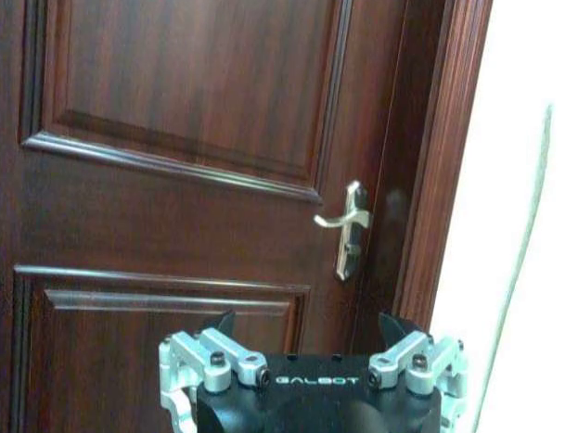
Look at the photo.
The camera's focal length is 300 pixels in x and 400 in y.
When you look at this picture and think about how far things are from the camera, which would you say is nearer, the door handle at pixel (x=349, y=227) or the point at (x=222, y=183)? point at (x=222, y=183)
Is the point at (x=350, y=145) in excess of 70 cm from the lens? No
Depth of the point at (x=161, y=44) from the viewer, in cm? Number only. 42.4
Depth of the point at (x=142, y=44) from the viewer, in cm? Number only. 41.6
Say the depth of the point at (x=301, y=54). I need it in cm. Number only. 49.5
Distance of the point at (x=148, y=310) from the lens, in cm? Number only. 46.4
